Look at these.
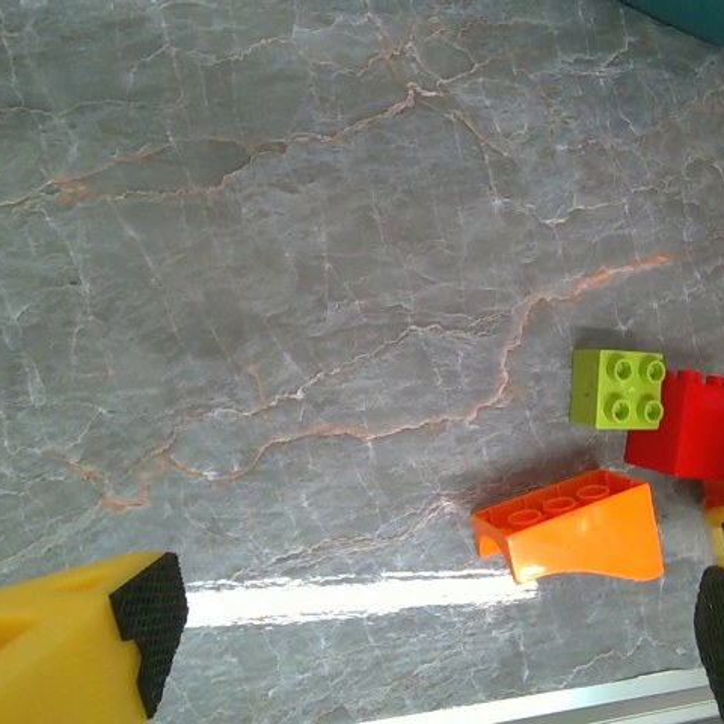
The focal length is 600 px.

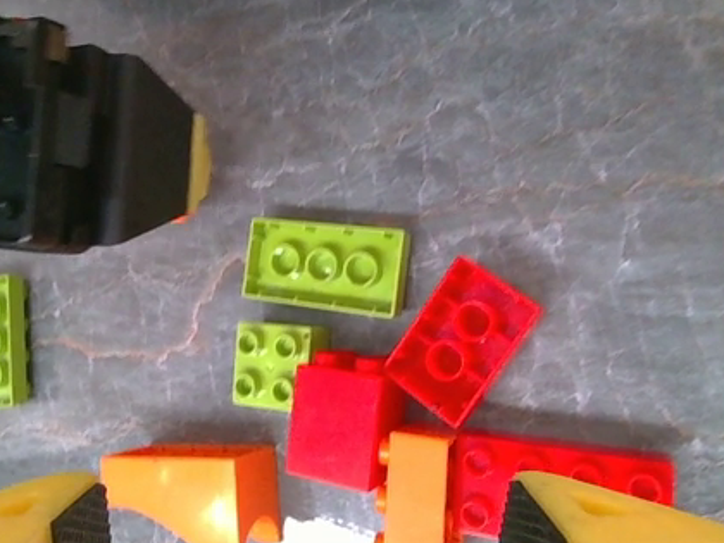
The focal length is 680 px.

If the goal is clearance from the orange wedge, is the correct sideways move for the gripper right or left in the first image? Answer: left
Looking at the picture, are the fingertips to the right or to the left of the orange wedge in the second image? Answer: right
